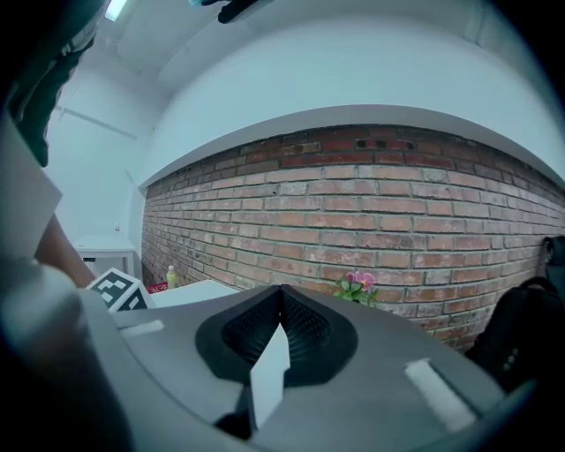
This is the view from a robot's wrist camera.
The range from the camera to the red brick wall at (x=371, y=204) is 390 mm.
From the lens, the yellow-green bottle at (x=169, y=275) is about 634 mm away.
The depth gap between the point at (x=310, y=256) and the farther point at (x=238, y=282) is 109 mm.
